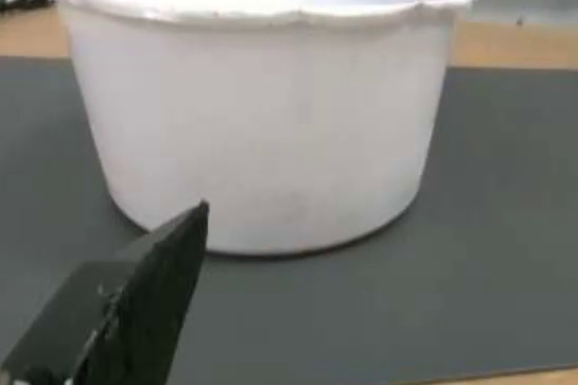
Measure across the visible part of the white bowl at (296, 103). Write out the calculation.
Physical span ≈ 17.8 cm
Opposite edges: (80, 85), (435, 116)
Apparent span = √((435 − 80)² + (116 − 85)²) = 356 px
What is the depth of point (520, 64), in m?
0.602
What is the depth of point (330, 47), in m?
0.219
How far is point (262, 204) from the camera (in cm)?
24.7
